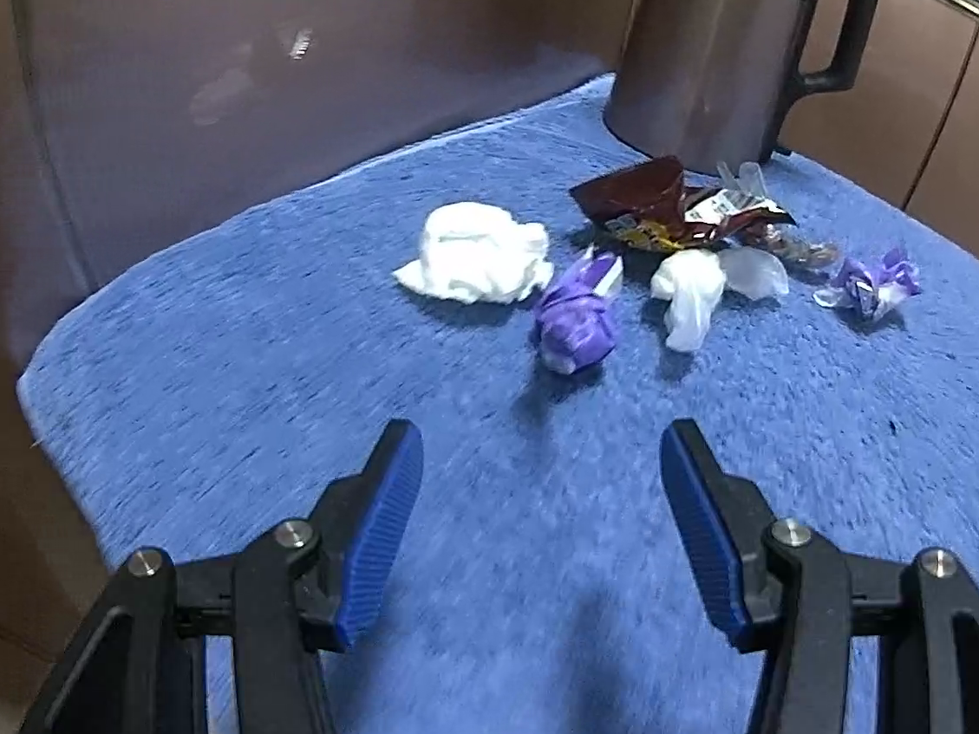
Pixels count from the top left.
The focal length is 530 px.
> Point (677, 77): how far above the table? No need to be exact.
Roughly 0.07 metres
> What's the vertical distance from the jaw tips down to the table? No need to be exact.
Roughly 0.06 metres
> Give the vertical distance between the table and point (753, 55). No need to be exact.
Roughly 0.10 metres
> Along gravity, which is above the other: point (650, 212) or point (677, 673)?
Point (650, 212)
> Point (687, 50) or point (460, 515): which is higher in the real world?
Point (687, 50)
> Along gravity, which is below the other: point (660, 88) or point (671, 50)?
Point (660, 88)
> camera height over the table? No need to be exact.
Roughly 0.17 metres
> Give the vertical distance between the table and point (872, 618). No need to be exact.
Roughly 0.10 metres
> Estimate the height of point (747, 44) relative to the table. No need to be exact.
Roughly 0.11 metres
